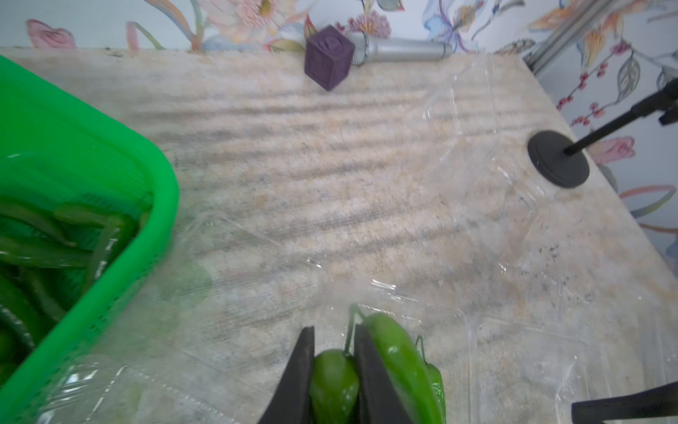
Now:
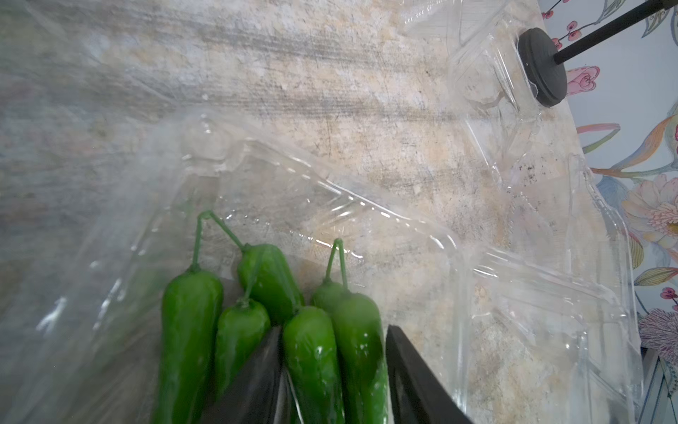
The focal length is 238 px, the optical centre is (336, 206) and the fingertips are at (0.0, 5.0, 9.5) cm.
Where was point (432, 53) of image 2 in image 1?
[445, 188]
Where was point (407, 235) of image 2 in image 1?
[435, 314]
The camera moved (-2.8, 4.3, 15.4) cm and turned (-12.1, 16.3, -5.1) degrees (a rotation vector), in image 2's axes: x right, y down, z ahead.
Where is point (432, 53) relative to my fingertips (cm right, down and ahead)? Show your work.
Match in image 1: (445, 188)
Lens distortion: small, but non-square pixels can throw off triangulation
Depth by eye ≈ 23.0 cm
Right of the camera ≈ 9.4 cm
Down from the camera ≈ -13.9 cm
From the fingertips = (right, down, depth) − fingertips = (9.4, -13.9, 23.0) − (0.0, 5.0, 9.5) = (9.4, -18.9, 13.5) cm
If I closed now, would that point be between the fingertips? no
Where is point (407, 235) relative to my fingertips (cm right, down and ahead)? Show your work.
Match in image 1: (435, 314)
Lens distortion: small
Without the rotation = (435, 314) rotated by (12.1, -16.3, 5.1) degrees = (352, 257)
Shift in x = 352 − 407 = -55 px
Pixels from centre = 352 − 336 = 16 px
Depth = (focal length × move right − pixels from centre × move ahead) ÷ shift = (238 × (-2.8) − 16 × 15.4) ÷ (-55) = (-666.4 − 246.4) ÷ (-55) = -912.8 ÷ (-55) = 16.6 cm
Right of the camera = (x − centre x) × depth ÷ focal length = (407 − 336) × 16.6 ÷ 238 = 5.0 cm
Down from the camera = (y − centre y) × depth ÷ focal length = (235 − 206) × 16.6 ÷ 238 = 2.0 cm
From the fingertips = (right, down, depth) − fingertips = (5.0, 2.0, 16.6) − (0.0, 5.0, 9.5) = (5.0, -3.0, 7.1) cm
If I closed now, would that point be between the fingertips? no
